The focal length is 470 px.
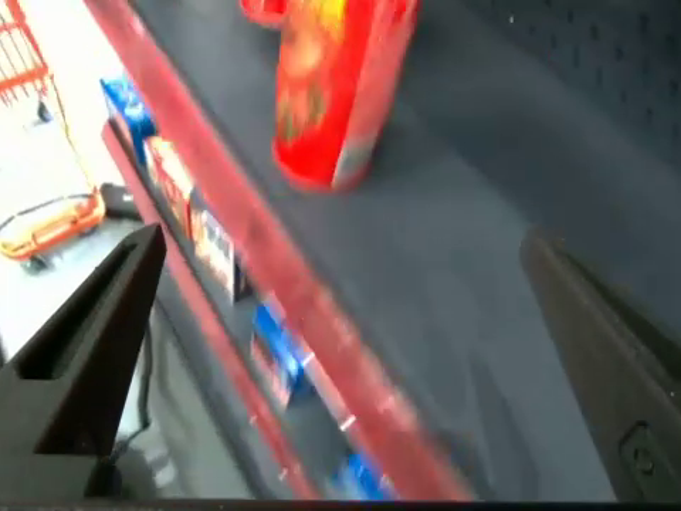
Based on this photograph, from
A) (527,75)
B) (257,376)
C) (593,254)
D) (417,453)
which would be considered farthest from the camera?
(257,376)

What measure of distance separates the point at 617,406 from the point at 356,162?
22.2 cm

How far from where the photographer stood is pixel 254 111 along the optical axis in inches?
12.87

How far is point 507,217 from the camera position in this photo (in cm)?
32.1

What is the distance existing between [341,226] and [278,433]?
407mm

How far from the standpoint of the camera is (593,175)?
360 millimetres

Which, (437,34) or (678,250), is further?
(437,34)

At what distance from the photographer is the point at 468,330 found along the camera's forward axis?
269mm

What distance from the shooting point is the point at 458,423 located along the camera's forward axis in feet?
0.789

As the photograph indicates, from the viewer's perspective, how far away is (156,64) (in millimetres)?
346

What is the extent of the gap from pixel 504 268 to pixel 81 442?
26.6 cm

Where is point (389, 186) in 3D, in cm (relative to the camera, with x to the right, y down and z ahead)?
(3.2, -4.6, 31.5)

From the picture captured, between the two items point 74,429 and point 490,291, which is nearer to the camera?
point 74,429

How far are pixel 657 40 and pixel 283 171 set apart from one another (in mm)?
296

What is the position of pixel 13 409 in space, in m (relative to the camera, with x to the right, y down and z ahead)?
(-0.050, 0.023, 0.067)

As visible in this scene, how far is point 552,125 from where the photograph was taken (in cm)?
38.4

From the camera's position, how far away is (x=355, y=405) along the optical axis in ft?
0.858

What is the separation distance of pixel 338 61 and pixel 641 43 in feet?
0.893

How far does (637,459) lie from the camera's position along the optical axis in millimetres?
84

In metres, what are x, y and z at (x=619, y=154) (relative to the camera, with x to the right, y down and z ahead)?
(0.222, -0.081, 0.381)

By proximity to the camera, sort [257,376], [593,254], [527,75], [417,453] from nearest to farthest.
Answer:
[417,453] < [593,254] < [527,75] < [257,376]

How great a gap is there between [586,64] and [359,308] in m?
0.305
